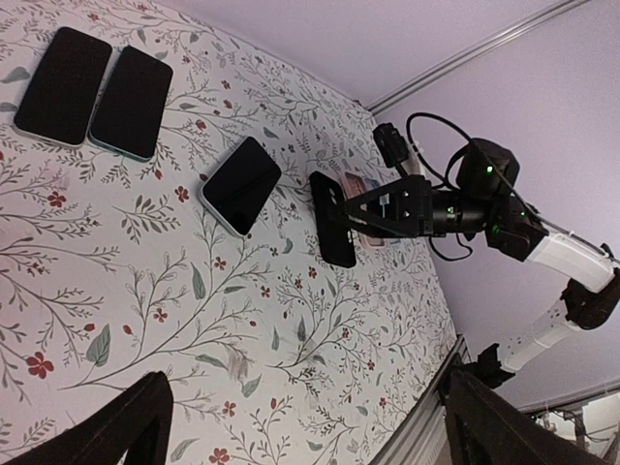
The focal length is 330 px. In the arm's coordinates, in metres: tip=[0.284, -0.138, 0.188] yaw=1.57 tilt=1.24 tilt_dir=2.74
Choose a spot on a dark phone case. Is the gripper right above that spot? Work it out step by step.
Dark phone case: pixel (336, 247)
Going straight down, the gripper lands at: (119, 394)
Offset right in the image: about 0.260 m
Offset up in the image: about 0.244 m
Image right, in the arm's axes = (cos(yaw), sin(yaw)) = (cos(1.57), sin(1.57)) = (0.001, 1.000)
Image up, in the arm's axes = (-sin(yaw), cos(yaw)) = (-1.000, 0.001)
Move = offset right * image right + offset up * image up = 0.260 * (0.001, 1.000) + 0.244 * (-1.000, 0.001) = (-0.244, 0.260) m
Goal = tip + move = (0.284, -0.138) + (-0.244, 0.260) = (0.040, 0.122) m
Length of the move = sqrt((-0.244)^2 + 0.260^2) = 0.357 m
Lined up (within 0.02 m)? 0.357 >= 0.02, so no
